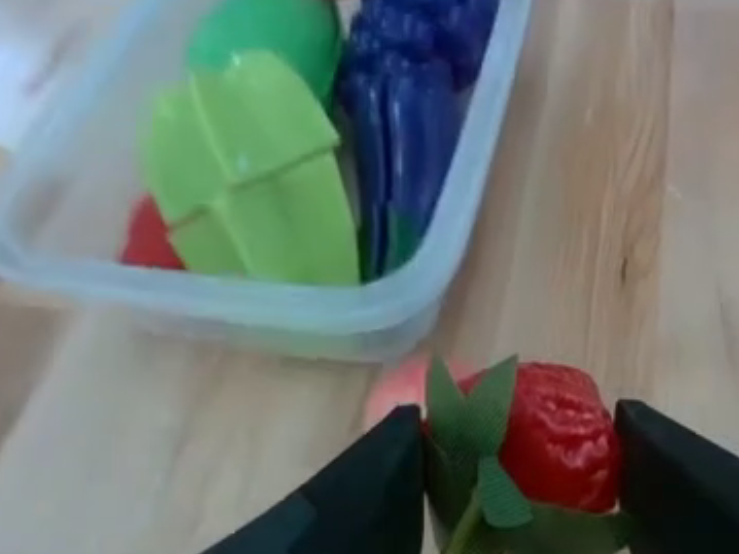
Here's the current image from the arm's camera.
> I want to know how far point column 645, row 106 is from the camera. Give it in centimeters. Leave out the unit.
23
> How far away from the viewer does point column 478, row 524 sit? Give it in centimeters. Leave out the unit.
9
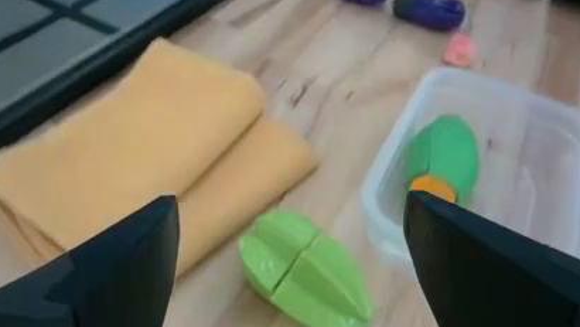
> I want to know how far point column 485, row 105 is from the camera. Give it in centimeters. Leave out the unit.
35
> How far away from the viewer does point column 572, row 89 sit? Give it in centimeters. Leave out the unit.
44
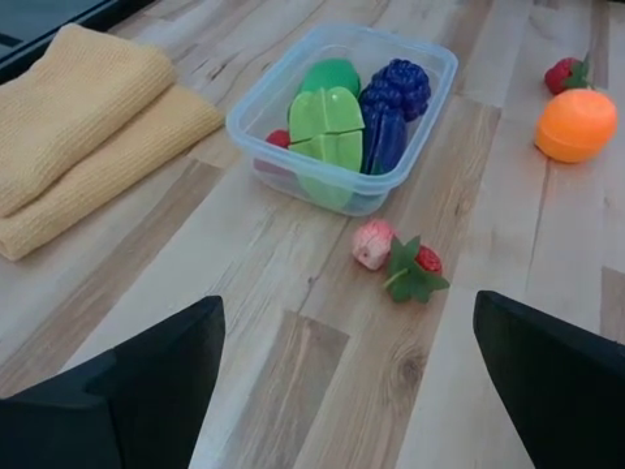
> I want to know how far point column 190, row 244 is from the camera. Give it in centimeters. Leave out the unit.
27
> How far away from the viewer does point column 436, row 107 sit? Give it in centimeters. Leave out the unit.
29
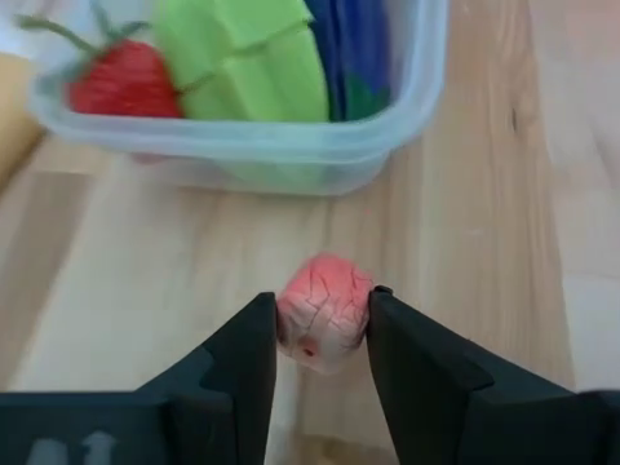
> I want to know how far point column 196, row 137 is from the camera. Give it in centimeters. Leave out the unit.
11
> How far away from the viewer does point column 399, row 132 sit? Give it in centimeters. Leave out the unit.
10
